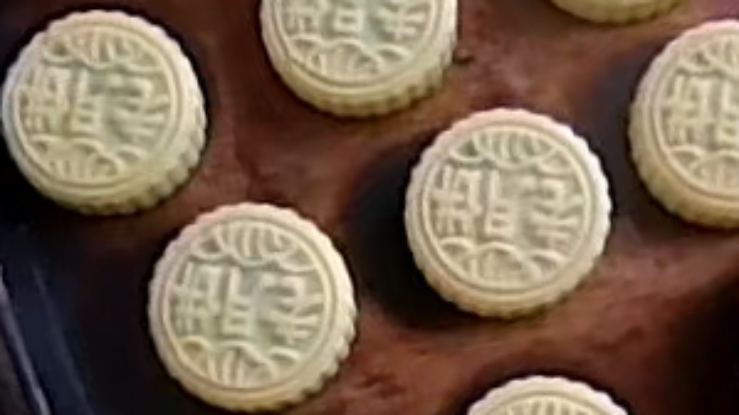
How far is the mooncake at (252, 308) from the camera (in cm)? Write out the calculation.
Edges: (146, 308), (358, 309)
True span ~ 7.5 cm
Span in pixels = sqrt((358 - 146)**2 + (309 - 308)**2) = 212 px
Focal length ~ 1430 px
Depth = focal length * true span / span in pixels = 1430 * 7.5 / 212 = 50.6 cm
